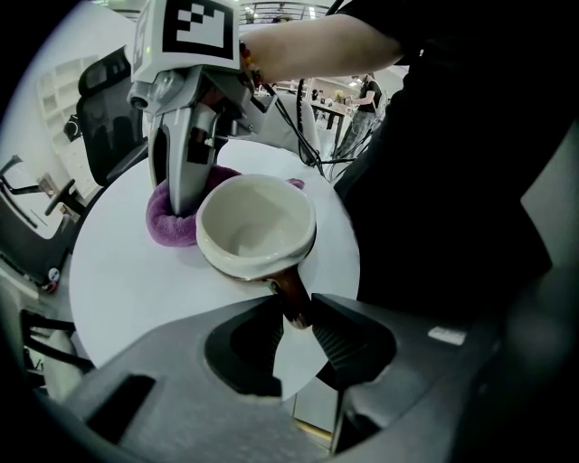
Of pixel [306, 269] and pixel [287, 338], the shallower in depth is pixel [287, 338].
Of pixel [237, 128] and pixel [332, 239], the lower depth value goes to pixel [237, 128].
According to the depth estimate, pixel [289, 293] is 9 centimetres from the camera.
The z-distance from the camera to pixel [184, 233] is 10 centimetres.
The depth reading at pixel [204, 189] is 11 centimetres.
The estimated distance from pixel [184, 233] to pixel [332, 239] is 18 centimetres.
